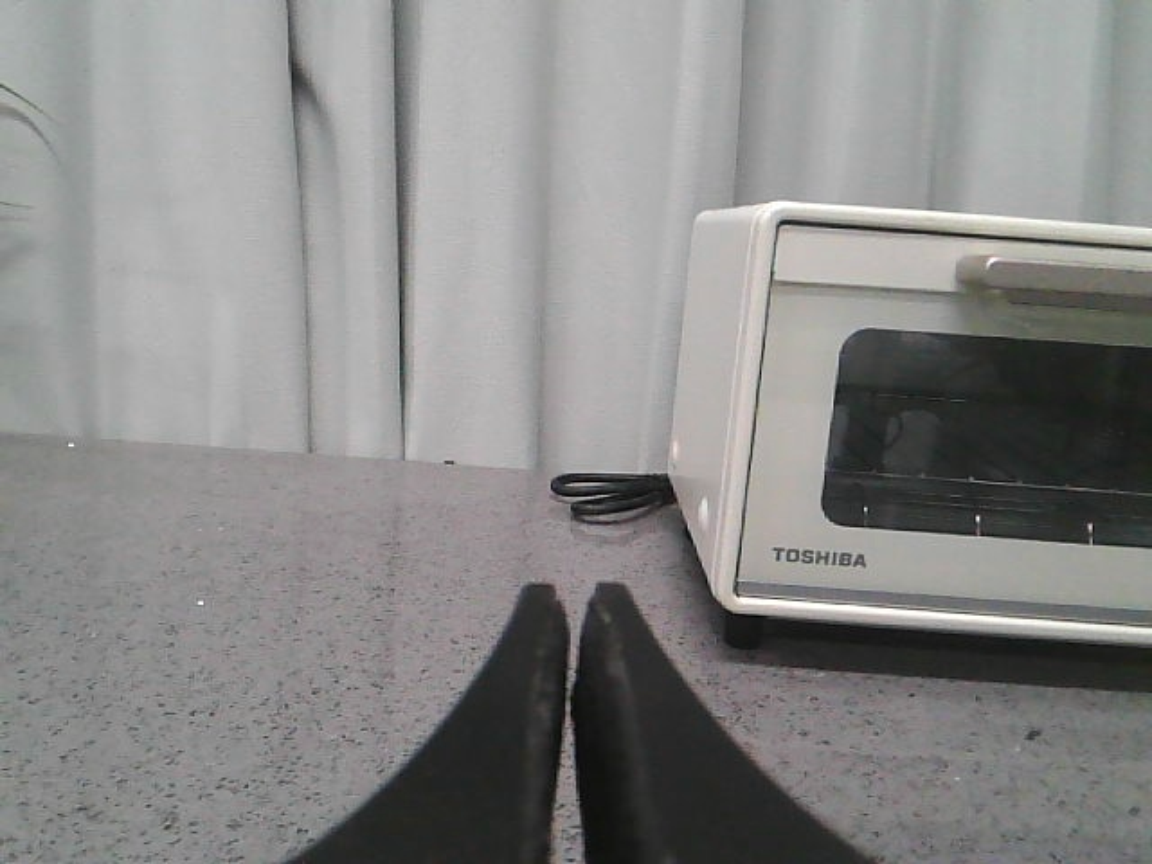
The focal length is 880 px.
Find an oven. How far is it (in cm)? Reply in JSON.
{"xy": [935, 539], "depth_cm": 38.9}
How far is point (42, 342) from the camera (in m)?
0.690
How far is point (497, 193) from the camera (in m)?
0.663
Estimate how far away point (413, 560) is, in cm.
50.0
